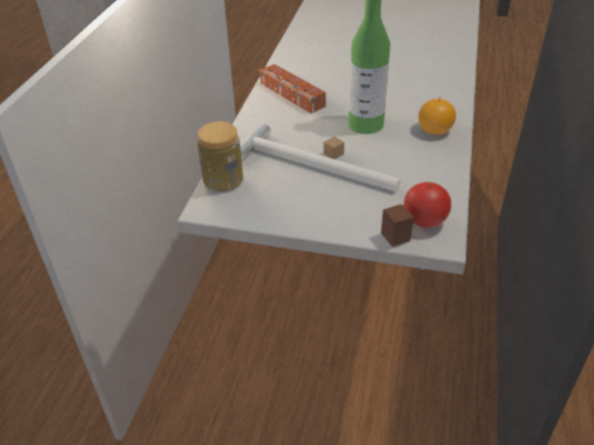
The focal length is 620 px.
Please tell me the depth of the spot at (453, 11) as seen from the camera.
1.79 meters or so.

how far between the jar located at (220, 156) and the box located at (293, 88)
Approximately 0.35 meters.

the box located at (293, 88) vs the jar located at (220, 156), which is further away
The box is the farther one.

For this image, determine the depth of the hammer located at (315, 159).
Maybe 1.22 meters.

